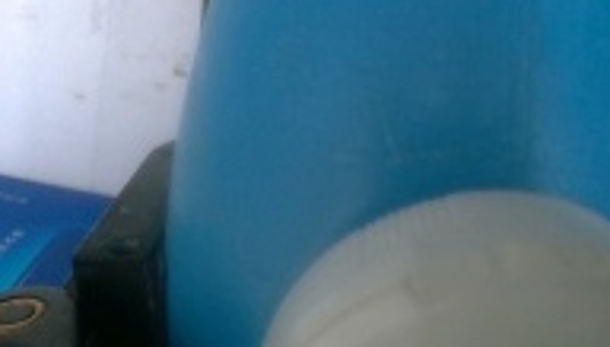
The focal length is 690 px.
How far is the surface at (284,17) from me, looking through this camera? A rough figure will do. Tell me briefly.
The distance from the camera to the surface at (284,17) is 0.08 m.
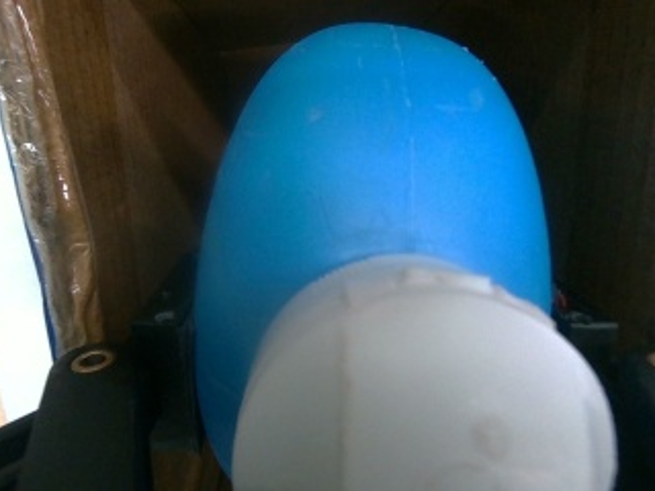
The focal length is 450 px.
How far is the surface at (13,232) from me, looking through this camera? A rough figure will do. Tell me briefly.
The distance from the camera to the surface at (13,232) is 0.22 m.
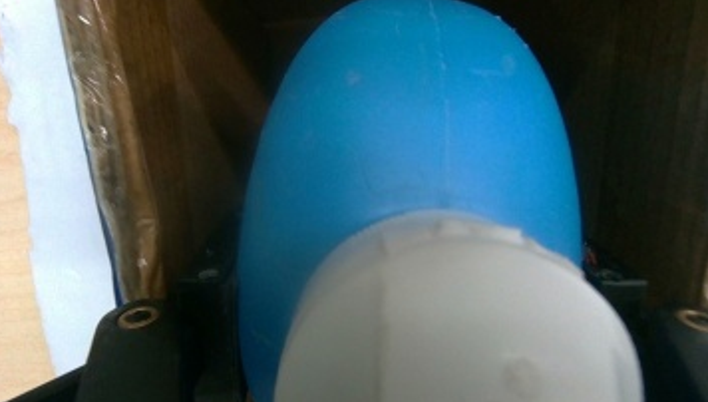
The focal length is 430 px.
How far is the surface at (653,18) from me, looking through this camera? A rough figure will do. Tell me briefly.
The distance from the camera to the surface at (653,18) is 0.09 m.
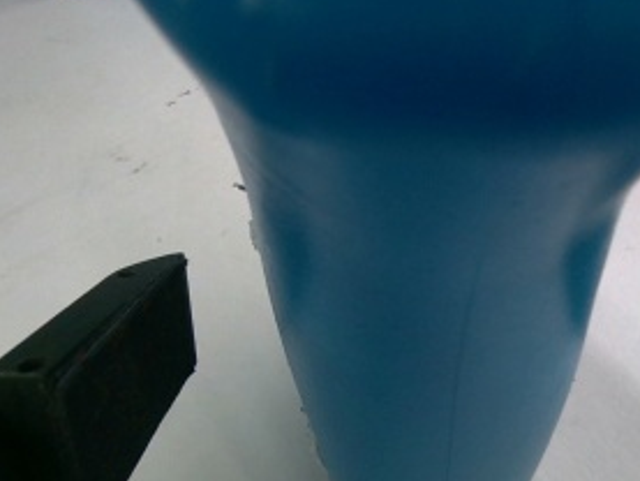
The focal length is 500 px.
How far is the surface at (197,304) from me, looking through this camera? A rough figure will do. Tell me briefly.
The distance from the camera to the surface at (197,304) is 0.19 m.
